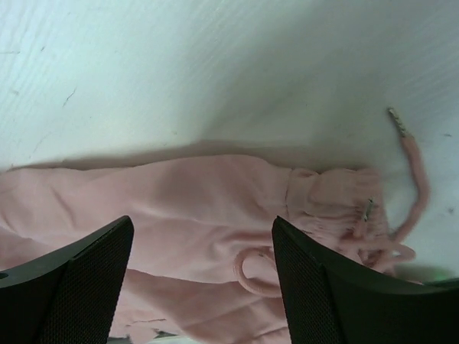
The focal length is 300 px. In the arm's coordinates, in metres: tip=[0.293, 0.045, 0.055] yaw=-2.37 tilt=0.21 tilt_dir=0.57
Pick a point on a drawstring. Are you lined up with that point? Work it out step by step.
Drawstring: pixel (378, 252)
Spot straight below the gripper: (214, 177)
Gap right in the image ≈ 0.109 m
Gap up in the image ≈ -0.050 m
Image right, in the arm's axes = (cos(yaw), sin(yaw)) = (cos(-2.37), sin(-2.37)) = (-0.717, -0.697)
Image up, in the arm's axes = (-sin(yaw), cos(yaw)) = (0.697, -0.717)
Move = gap right * image right + gap up * image up = 0.109 * (-0.717, -0.697) + (-0.050) * (0.697, -0.717) = (-0.113, -0.040) m
Goal = tip + move = (0.293, 0.045) + (-0.113, -0.040) = (0.180, 0.005) m
Distance to move = sqrt((-0.113)^2 + (-0.040)^2) = 0.120 m
Lined up (within 0.02 m)? 0.120 >= 0.02, so no
